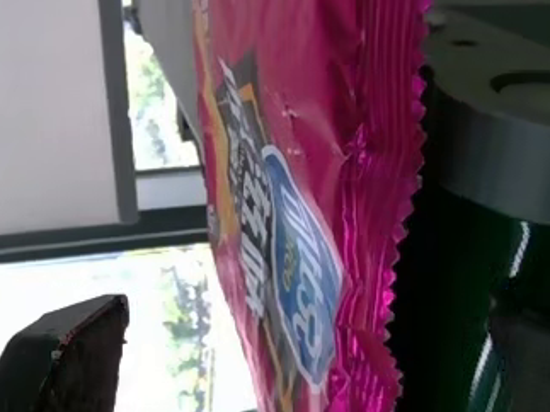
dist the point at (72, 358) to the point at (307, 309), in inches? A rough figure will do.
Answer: 2 in.
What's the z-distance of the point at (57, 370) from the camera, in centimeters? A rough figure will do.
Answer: 7 cm.
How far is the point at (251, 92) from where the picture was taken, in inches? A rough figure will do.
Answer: 6 in.
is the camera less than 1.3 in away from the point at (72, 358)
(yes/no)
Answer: No.
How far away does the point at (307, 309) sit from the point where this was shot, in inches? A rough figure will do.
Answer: 5 in.
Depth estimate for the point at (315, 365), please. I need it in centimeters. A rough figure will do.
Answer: 13 cm.
